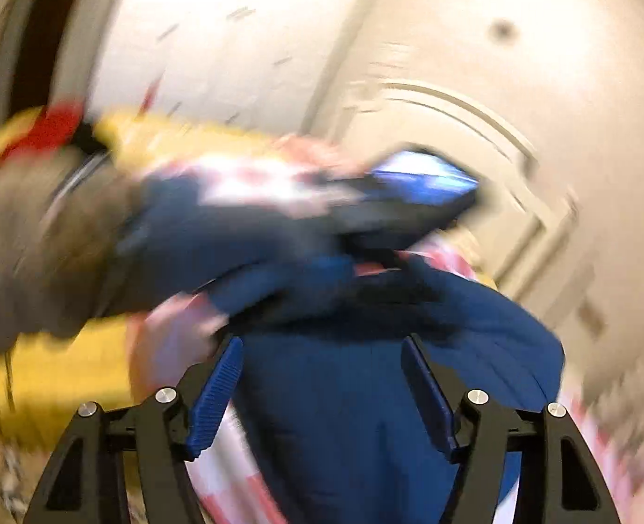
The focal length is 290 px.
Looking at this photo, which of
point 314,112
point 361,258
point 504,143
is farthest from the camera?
point 314,112

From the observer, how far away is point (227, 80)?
159.7cm

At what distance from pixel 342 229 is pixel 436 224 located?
0.235 ft

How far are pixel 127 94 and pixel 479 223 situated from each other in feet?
7.016

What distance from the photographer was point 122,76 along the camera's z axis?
3.862 ft

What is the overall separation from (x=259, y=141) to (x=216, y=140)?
254mm

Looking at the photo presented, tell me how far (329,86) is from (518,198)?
1602mm

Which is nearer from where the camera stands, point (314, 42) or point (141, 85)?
point (141, 85)

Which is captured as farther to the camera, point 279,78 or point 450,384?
point 279,78

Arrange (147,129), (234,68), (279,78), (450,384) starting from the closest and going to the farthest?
1. (450,384)
2. (147,129)
3. (234,68)
4. (279,78)

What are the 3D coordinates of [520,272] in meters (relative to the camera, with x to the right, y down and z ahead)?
(0.856, 0.042, 1.030)

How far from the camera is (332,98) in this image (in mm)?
1892

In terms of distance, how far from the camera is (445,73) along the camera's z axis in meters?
1.247

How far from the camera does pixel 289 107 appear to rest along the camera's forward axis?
6.507 ft

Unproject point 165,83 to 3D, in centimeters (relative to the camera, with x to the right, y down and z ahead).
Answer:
(-99.7, -114.5, 137.6)

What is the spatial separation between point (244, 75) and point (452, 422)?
2.138 meters

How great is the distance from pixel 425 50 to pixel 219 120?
144.2cm

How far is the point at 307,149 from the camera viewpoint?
4.814 ft

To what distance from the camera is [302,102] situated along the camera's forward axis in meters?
2.009

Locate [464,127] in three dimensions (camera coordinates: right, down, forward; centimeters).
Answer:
(69.9, -65.9, 118.0)

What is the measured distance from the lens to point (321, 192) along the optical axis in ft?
0.698

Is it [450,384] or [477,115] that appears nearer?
[450,384]

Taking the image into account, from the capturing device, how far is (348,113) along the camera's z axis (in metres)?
1.778
